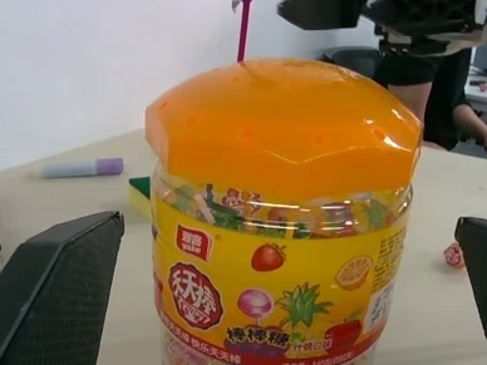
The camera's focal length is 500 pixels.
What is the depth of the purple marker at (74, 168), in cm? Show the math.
Actual size ≈ 9.4 cm
Edge pixels: (40, 170), (123, 166)
Size in the image = √((123 − 40)² + (170 − 166)²) = 83 px
Depth = focal length × actual size ÷ size in the image = 500 × 9.4 ÷ 83 = 56.6 cm
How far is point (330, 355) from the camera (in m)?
0.210
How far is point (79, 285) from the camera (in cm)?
7.7
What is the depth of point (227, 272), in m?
0.191
